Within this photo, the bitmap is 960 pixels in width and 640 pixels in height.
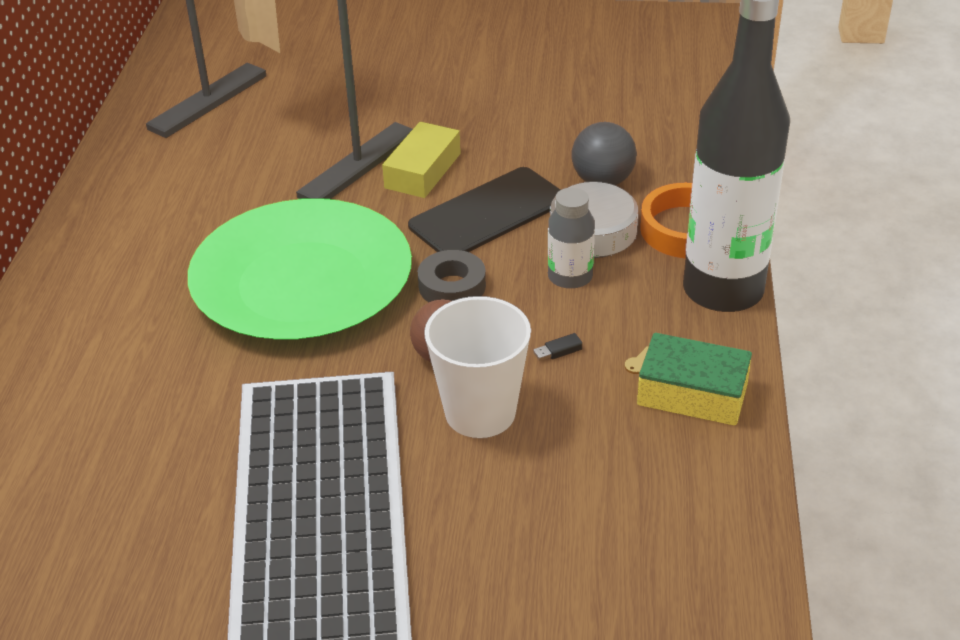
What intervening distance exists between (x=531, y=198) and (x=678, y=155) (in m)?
0.180

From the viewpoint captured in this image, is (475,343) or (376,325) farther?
(376,325)

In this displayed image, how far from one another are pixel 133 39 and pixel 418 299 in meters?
0.606

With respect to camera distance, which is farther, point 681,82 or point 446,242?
point 681,82

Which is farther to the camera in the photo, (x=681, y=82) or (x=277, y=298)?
(x=681, y=82)

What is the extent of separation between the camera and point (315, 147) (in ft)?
4.717

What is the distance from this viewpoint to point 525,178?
1.370 m

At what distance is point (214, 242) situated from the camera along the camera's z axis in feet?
4.198

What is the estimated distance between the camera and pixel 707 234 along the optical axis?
117.1 cm

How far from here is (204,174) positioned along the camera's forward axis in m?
1.404

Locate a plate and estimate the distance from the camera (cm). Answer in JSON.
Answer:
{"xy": [299, 268], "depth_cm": 127.3}

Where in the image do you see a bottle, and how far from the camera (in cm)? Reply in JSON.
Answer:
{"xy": [738, 172], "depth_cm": 111.6}

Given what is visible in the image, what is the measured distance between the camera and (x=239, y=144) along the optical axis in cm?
144.6

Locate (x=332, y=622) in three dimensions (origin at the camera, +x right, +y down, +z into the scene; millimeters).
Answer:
(-105, 216, 946)

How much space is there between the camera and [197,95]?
1502 millimetres

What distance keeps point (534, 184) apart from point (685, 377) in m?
0.343

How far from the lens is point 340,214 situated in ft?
4.310

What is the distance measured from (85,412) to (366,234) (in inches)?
12.67

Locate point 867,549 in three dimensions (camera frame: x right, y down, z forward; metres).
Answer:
(0.570, 0.338, 1.950)
